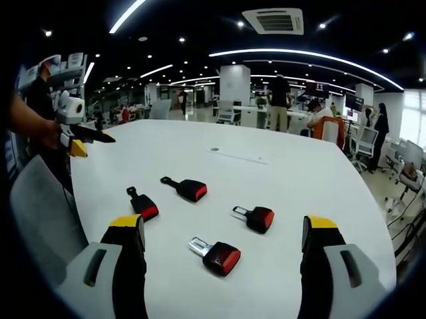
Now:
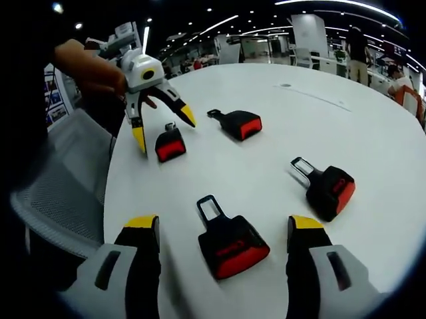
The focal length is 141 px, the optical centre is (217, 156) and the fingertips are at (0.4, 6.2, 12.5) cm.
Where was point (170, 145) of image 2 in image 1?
[148, 210]
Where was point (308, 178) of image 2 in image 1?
[245, 216]
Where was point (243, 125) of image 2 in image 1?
[196, 192]
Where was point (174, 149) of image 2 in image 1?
[150, 213]
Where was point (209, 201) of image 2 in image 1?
[195, 239]
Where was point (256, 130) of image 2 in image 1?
[204, 193]
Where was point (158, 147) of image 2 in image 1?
[138, 212]
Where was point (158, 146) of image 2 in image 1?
[138, 211]
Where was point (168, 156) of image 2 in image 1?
[146, 218]
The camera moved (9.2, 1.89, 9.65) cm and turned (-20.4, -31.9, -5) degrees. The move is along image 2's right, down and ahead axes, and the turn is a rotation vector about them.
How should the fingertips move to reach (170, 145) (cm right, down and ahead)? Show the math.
Match in image 1: (148, 210)
Lens distortion: too large to triangulate
Estimated depth ≈ 22.2 cm
Right of the camera ≈ -7.7 cm
Down from the camera ≈ -1.7 cm
Offset = (right, down, depth) - fingertips = (-7.7, -1.7, 22.2) - (0.4, 6.2, 12.5) = (-8.1, -7.9, 9.7) cm
Between the fingers? no
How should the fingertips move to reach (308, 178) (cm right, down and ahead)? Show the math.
Match in image 1: (245, 216)
Lens distortion: too large to triangulate
Estimated depth ≈ 13.3 cm
Right of the camera ≈ 10.2 cm
Down from the camera ≈ 2.5 cm
Offset = (right, down, depth) - fingertips = (10.2, 2.5, 13.3) - (0.4, 6.2, 12.5) = (9.8, -3.7, 0.8) cm
Between the fingers? no
